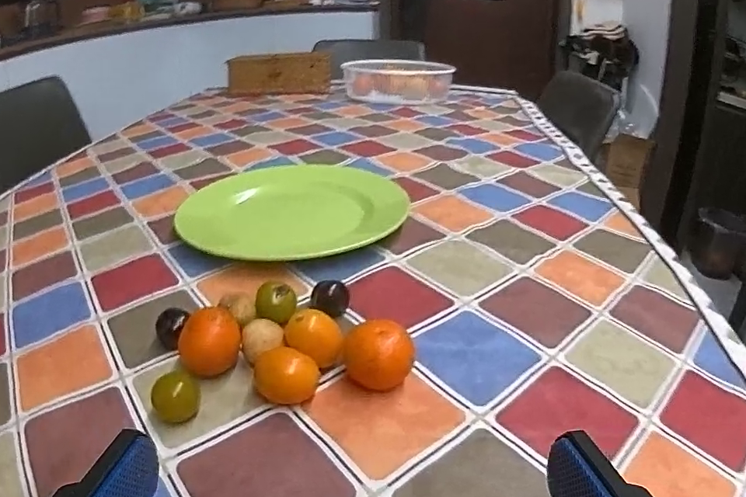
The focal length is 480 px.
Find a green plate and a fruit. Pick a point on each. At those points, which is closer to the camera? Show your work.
Green plate: pixel (278, 213), depth ≈ 45.7 cm
Fruit: pixel (378, 352), depth ≈ 24.8 cm
Comparison: 24.8 < 45.7
Closer to the camera: fruit
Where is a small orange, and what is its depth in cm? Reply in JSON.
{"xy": [210, 338], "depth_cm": 25.4}
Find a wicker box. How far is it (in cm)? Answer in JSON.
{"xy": [266, 72], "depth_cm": 106.7}
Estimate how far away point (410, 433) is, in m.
0.237
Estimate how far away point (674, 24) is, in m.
1.365
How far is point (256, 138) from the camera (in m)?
0.726
